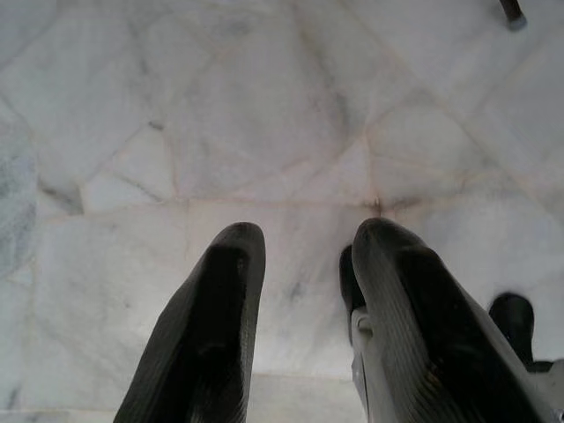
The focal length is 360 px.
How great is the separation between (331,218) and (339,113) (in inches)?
8.06

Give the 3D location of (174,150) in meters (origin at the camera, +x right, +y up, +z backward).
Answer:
(-0.222, 0.125, -0.716)

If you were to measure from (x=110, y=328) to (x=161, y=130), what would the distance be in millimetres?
406

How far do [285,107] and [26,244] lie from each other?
0.598 meters

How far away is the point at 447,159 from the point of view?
66.7 centimetres

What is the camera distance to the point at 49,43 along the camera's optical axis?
826mm

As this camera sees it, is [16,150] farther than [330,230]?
Yes

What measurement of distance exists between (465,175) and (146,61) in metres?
0.681

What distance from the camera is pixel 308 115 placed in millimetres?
696

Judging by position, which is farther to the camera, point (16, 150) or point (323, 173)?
point (16, 150)

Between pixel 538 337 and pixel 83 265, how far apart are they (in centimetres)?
86.8

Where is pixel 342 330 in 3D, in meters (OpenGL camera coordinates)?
(0.103, -0.215, -0.661)

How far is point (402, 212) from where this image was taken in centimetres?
66.7

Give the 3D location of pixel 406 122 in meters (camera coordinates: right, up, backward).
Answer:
(0.228, 0.172, -0.679)

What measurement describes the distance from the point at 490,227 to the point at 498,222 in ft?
0.056

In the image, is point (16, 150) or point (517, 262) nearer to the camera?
point (517, 262)

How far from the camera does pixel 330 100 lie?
2.281ft

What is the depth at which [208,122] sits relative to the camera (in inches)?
28.07

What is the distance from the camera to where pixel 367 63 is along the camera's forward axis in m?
0.695

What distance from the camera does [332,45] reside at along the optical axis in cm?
70.4

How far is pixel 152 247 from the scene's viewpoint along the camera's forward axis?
2.323 feet
